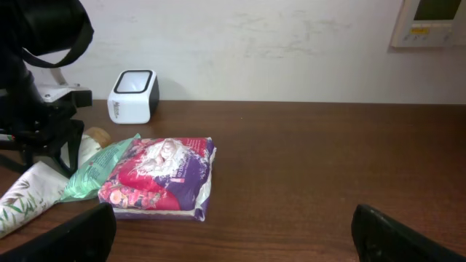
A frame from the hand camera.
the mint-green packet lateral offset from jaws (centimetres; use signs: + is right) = -18.3
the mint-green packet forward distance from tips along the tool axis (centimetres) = 17.3
